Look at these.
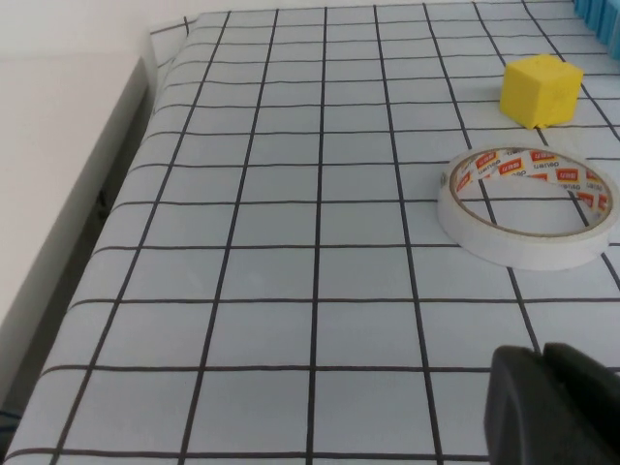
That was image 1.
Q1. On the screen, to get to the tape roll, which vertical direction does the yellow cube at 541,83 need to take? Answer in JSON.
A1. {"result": "down"}

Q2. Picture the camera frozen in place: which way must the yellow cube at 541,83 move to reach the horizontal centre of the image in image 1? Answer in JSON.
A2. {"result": "left"}

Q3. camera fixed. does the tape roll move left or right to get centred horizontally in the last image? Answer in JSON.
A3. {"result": "left"}

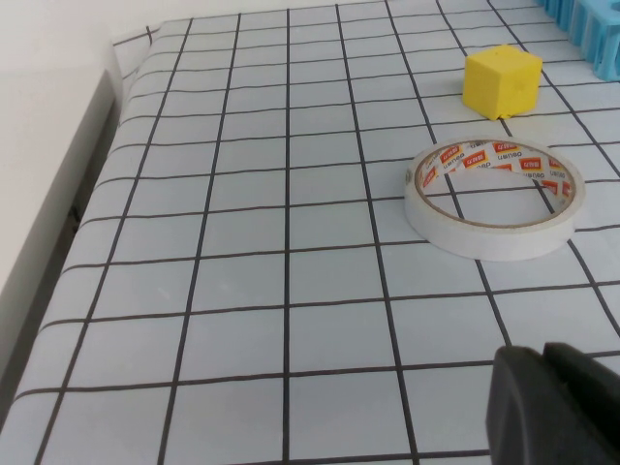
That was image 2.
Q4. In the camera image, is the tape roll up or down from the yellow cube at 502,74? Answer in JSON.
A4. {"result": "down"}

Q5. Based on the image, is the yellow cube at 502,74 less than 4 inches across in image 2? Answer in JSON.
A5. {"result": true}

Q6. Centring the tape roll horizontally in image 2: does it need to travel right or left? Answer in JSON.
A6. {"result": "left"}

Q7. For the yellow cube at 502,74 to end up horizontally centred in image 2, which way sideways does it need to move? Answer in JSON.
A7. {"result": "left"}

